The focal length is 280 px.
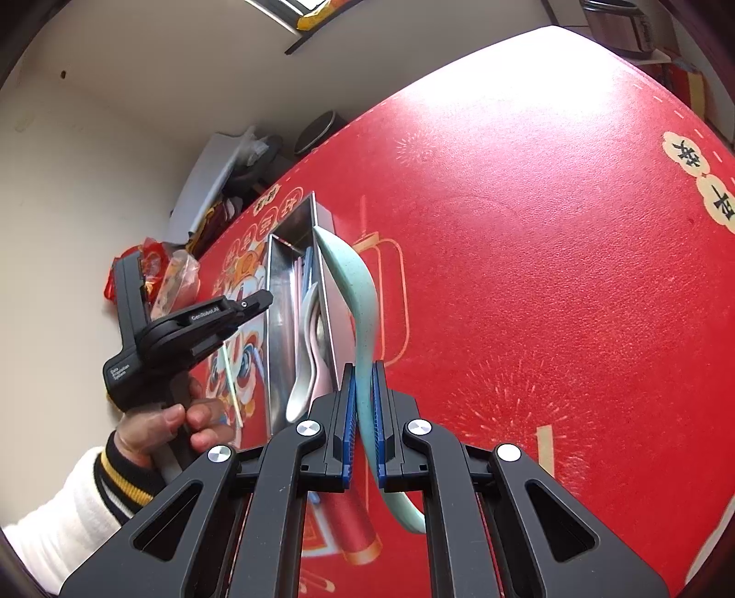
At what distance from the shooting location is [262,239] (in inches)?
19.52

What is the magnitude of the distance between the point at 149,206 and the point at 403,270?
1.263 m

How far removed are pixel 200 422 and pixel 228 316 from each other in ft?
0.285

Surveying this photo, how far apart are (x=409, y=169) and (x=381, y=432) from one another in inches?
11.57

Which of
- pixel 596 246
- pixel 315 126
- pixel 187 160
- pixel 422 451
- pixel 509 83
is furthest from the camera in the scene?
pixel 187 160

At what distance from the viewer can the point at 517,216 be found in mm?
190

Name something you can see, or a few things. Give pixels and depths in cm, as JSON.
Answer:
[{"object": "light green spoon", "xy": [356, 295], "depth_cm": 11.1}]

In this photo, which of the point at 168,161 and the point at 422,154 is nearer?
the point at 422,154

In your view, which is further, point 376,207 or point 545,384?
point 376,207

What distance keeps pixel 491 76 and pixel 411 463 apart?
43.3 cm

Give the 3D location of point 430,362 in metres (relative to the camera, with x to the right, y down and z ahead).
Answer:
(0.049, 0.042, 0.200)

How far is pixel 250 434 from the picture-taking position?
0.312m

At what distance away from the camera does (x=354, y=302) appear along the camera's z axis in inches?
4.37

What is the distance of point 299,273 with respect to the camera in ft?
1.171

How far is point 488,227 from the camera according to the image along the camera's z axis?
205 millimetres

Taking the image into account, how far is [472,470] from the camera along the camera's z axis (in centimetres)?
6.4

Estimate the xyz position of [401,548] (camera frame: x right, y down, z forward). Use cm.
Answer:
(2.9, 17.8, 15.0)

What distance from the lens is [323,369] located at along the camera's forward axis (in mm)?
239
